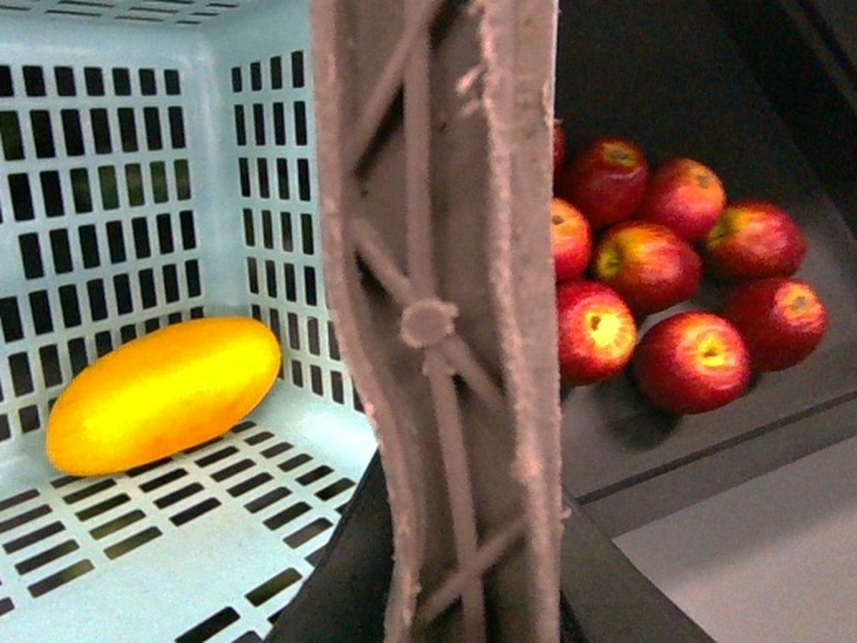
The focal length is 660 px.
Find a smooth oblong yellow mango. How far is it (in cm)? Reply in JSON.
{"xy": [183, 383], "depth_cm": 30.3}
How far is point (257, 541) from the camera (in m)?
0.263
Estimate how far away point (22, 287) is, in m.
0.297
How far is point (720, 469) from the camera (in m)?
0.493
